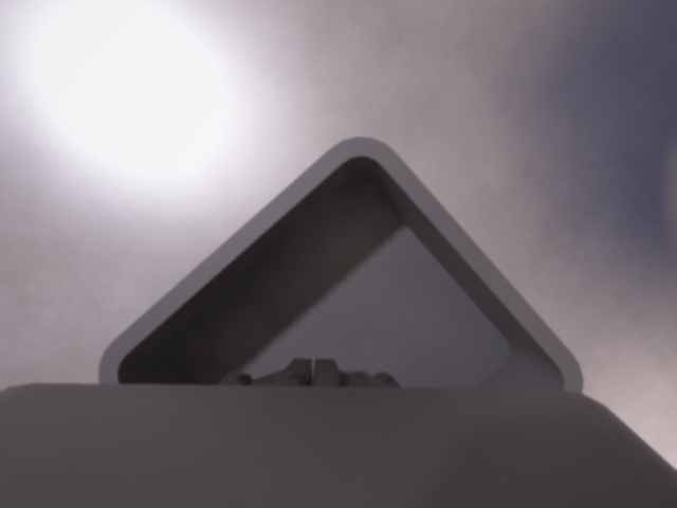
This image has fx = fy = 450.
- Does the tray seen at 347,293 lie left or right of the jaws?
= right
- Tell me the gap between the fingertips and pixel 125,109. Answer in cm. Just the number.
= 12.2
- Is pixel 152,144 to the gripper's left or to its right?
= left
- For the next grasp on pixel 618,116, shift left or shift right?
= right
